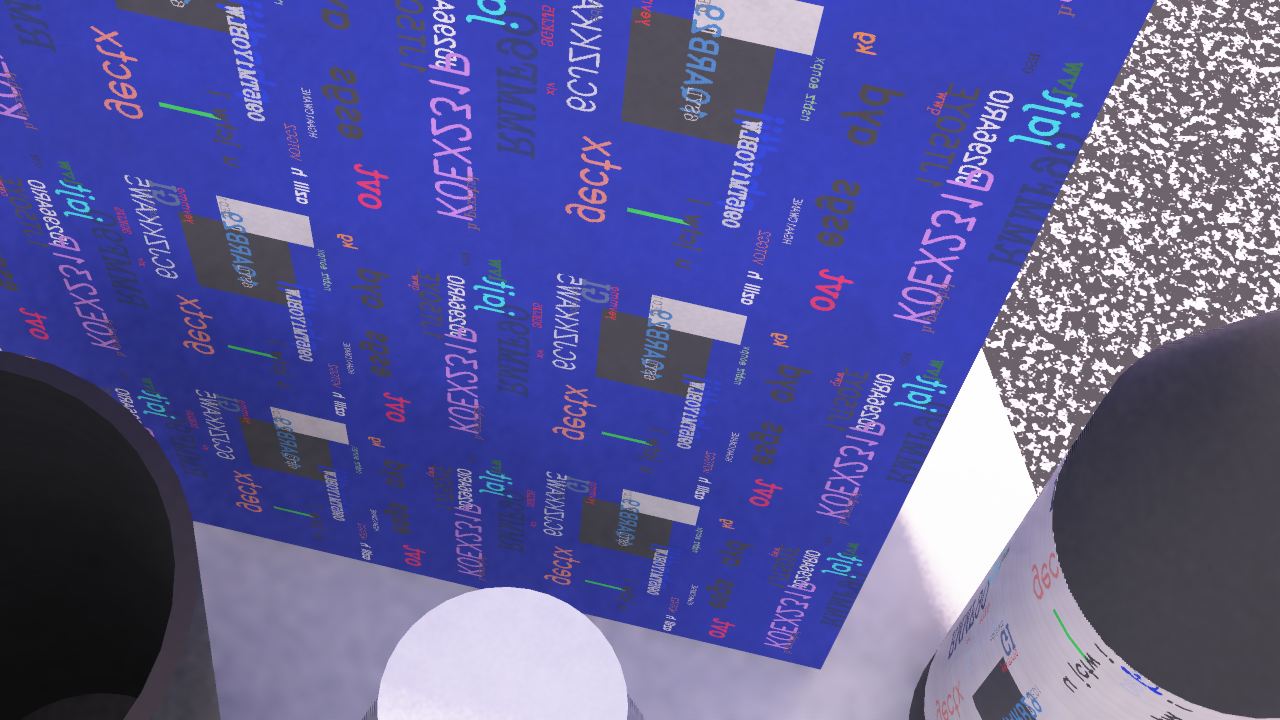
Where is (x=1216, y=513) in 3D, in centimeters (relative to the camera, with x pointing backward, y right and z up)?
(-21.3, 7.4, -2.0)

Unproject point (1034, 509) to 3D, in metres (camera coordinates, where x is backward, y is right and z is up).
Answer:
(-0.263, 0.063, -0.024)

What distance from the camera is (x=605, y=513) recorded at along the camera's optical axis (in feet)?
0.977

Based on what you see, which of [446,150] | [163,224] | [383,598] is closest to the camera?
[446,150]

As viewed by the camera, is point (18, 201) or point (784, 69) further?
point (18, 201)

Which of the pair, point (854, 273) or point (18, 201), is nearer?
point (854, 273)

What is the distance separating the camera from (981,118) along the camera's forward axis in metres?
0.186

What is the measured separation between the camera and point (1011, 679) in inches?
10.69

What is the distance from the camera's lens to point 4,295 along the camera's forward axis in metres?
0.276

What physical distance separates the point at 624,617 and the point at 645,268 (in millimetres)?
129

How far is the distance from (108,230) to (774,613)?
0.144 m

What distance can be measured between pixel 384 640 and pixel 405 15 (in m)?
0.175

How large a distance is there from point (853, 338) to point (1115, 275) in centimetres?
18.7

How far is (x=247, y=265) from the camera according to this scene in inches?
9.85

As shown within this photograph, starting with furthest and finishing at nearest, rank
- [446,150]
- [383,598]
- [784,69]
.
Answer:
1. [383,598]
2. [446,150]
3. [784,69]

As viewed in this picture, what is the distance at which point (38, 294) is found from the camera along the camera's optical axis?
0.897 ft

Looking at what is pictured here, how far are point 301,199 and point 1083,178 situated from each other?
0.240 m

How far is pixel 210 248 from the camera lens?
0.248 metres

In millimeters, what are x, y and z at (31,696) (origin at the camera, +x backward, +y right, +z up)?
(-316, -116, -64)

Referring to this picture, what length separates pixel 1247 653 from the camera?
21.9cm

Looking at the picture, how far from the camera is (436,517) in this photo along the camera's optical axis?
31.6cm

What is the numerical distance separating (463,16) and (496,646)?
0.248 feet

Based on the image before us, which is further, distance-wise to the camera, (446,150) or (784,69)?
(446,150)
